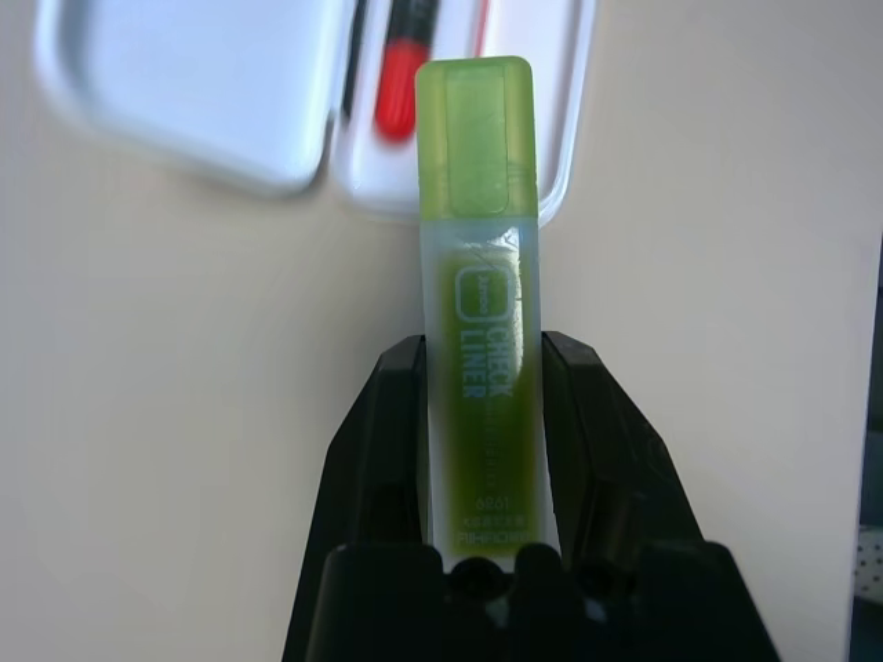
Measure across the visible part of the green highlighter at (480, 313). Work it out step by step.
Real size ~ 2.4 cm
Edges: (426, 315), (539, 311)
Size in pixels = sqrt((539 - 426)**2 + (315 - 311)**2) = 113 px
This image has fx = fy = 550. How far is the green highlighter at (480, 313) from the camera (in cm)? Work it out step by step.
Depth = focal length * real size / size in pixels = 550 * 2.4 / 113 = 11.7 cm
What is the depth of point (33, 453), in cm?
22.5
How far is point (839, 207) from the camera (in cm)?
18.4
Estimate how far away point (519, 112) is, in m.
0.113
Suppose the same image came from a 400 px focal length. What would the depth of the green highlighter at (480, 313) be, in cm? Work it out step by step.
Depth = focal length * real size / size in pixels = 400 * 2.4 / 113 = 8.5 cm
